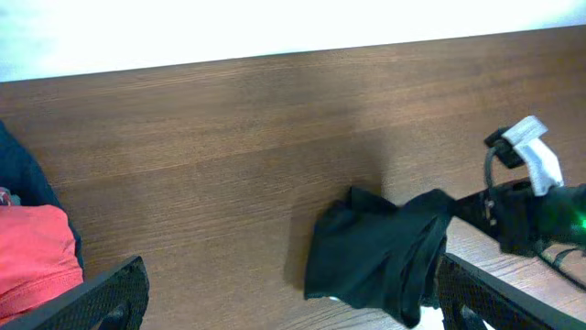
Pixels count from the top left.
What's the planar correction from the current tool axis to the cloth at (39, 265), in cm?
left: 23.0cm, down: 12.6cm

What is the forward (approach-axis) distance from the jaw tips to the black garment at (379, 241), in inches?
9.3in

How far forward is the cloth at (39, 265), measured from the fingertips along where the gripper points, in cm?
12.8cm

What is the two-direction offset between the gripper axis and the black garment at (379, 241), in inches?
right: 4.4in, down: 7.4in

